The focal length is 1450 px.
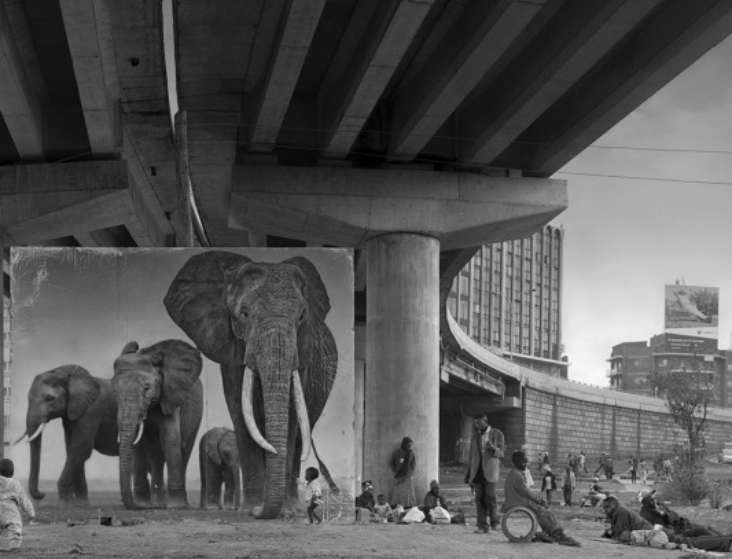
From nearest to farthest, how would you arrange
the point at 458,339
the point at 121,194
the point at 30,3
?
the point at 30,3 → the point at 121,194 → the point at 458,339

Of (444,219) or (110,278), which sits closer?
(110,278)

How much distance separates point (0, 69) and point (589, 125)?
1192 centimetres

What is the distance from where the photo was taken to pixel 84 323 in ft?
71.5

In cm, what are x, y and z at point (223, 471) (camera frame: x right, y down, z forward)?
(-213, 287, 2169)

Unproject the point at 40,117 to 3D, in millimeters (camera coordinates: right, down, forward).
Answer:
(-7129, -3550, 31791)

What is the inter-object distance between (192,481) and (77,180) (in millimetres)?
12427

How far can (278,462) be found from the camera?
21395mm

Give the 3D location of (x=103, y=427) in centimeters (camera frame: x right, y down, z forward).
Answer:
(-402, 227, 2227)

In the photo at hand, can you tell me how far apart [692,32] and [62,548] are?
13481mm

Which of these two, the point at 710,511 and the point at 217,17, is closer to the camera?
the point at 217,17

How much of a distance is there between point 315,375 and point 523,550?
5497mm

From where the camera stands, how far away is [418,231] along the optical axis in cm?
3251

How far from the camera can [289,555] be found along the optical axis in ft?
53.1

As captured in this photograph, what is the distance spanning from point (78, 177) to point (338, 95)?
6391mm

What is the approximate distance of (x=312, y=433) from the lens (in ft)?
70.6

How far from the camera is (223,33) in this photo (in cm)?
2635

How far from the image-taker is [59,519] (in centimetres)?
2133

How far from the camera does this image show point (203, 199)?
3551cm

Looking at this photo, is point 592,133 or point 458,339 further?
point 458,339

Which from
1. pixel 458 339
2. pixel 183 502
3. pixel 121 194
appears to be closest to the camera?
pixel 183 502

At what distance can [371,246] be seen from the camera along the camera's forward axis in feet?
108

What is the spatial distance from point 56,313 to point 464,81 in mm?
9160
